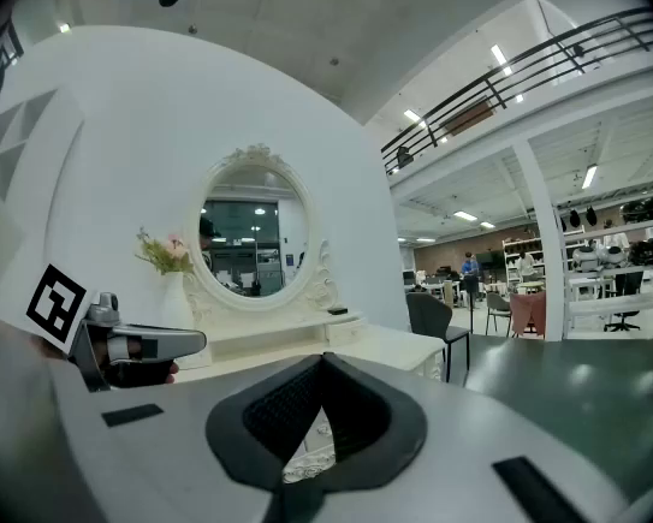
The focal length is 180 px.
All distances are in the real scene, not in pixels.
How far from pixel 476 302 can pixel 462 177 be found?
120.25 inches

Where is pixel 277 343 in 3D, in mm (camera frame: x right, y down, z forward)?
(-180, 301, 622)

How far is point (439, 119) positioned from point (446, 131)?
279 millimetres

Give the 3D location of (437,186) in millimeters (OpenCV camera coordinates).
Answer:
(1961, -1322, 2827)

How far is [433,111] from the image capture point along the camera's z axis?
2.420m

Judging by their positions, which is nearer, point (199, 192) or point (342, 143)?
point (199, 192)

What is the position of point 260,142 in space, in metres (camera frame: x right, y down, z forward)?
(-0.303, -0.553, 0.728)

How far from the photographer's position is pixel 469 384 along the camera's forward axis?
1.115 m

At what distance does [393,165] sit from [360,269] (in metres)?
3.701

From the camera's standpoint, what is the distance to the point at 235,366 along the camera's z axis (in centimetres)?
46.5

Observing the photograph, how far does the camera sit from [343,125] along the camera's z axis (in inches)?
41.40

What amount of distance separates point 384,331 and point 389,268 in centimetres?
45.3

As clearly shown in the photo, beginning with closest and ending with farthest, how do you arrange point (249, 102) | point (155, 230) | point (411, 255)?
point (155, 230) → point (249, 102) → point (411, 255)

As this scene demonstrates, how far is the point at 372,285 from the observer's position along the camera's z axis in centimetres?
96.3

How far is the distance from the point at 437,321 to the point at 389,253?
72.6cm

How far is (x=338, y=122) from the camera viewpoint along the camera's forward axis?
1.034 m

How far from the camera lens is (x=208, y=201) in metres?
0.624

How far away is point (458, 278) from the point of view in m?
4.420

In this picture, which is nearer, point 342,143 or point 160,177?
point 160,177

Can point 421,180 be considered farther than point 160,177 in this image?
Yes

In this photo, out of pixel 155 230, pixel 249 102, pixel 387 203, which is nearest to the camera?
pixel 155 230

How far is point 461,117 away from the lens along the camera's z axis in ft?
6.720

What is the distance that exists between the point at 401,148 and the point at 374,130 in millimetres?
1252
